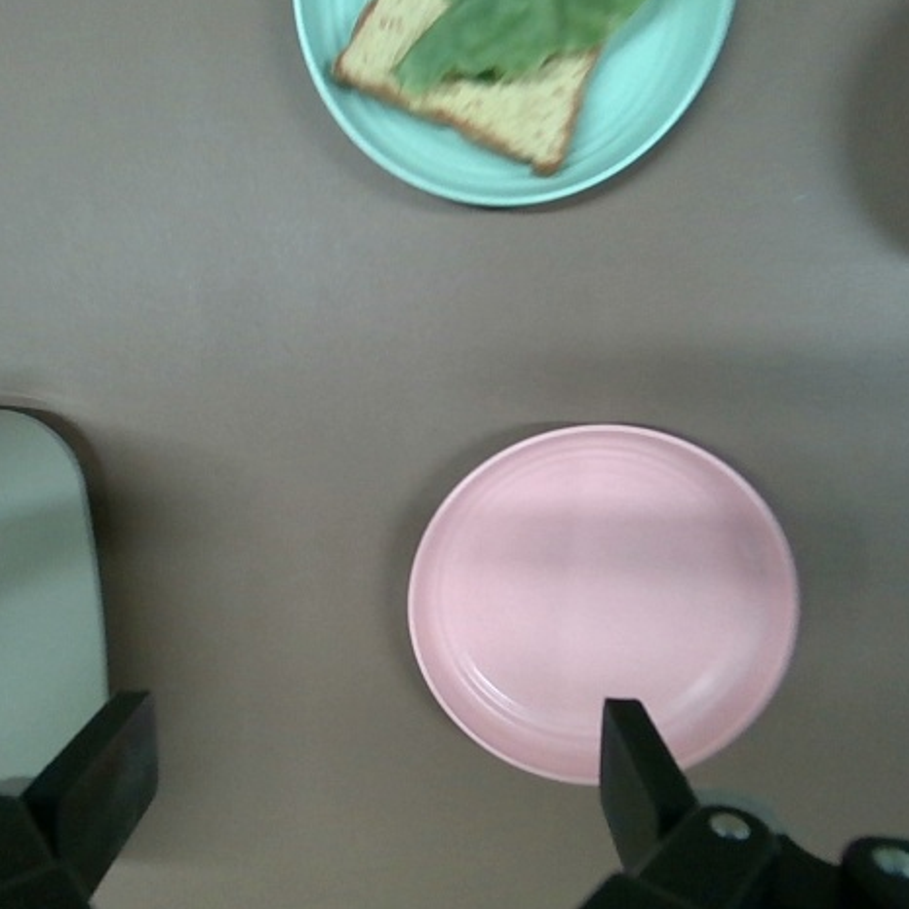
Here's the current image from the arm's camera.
(1) In this frame, does nudging the pink plate at pixel (605,562) right put more distance between it and the gripper? Write 1 for yes and 0 for no.
Solution: 1
(2) Which sideways direction, as seen in the image, moves the gripper toward the blue plate at pixel (658,63)?
Solution: right
(3) To land on the pink plate at pixel (605,562), should the blue plate at pixel (658,63) move up or down on screen?
Solution: down
